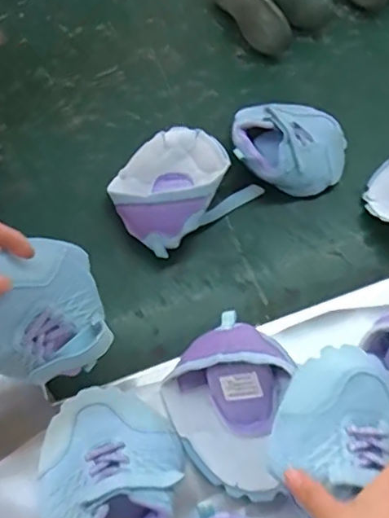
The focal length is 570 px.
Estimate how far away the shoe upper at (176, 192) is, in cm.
63.5
